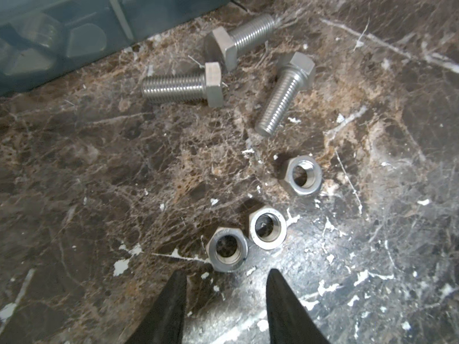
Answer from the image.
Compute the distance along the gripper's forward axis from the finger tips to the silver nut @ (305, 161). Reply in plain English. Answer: The along-axis distance from the fingertips to the silver nut @ (305, 161) works out to 5.3 cm.
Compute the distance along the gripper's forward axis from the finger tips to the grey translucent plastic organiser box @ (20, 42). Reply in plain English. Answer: The along-axis distance from the fingertips to the grey translucent plastic organiser box @ (20, 42) works out to 4.8 cm.
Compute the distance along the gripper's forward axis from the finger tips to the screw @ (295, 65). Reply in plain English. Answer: The along-axis distance from the fingertips to the screw @ (295, 65) works out to 7.3 cm.
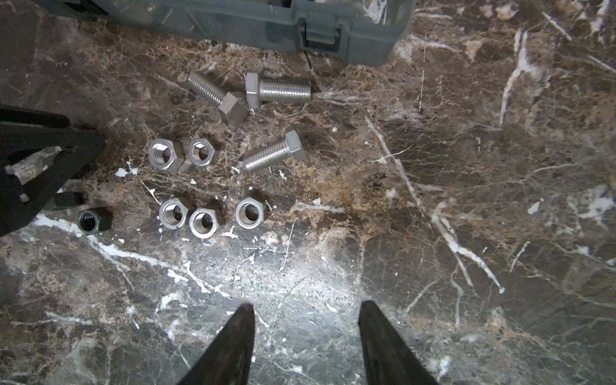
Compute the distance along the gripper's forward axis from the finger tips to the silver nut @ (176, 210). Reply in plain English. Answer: The along-axis distance from the fingertips to the silver nut @ (176, 210) works out to 10.1 cm.
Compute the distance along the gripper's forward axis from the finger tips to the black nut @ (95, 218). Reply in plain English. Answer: The along-axis distance from the fingertips to the black nut @ (95, 218) works out to 9.2 cm.
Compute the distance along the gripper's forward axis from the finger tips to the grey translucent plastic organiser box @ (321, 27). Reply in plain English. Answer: The along-axis distance from the fingertips to the grey translucent plastic organiser box @ (321, 27) works out to 10.6 cm.
